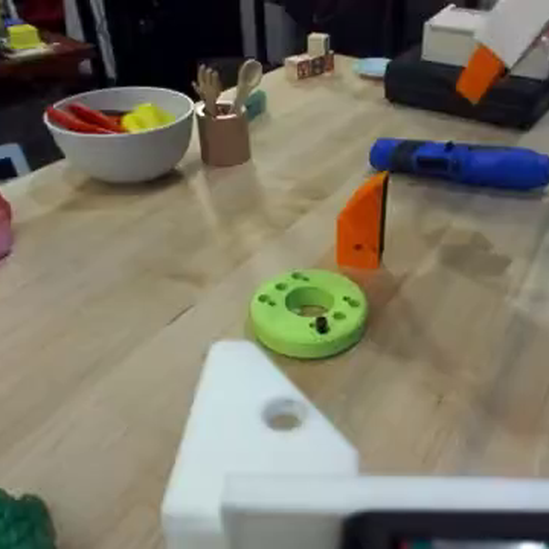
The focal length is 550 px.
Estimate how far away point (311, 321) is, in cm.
40.4
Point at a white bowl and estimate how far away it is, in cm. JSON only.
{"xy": [119, 157], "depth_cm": 56.2}
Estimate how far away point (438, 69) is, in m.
0.806
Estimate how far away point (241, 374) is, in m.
0.145
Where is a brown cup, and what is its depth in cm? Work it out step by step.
Pixel: (224, 130)
Opposite edges: (199, 136), (248, 131)
Apparent size = √((248 - 199)² + (136 - 131)²) = 49 px
Actual size ≈ 5.6 cm
Distance = focal length × actual size / apparent size = 550 × 5.6 / 49 = 62.9 cm
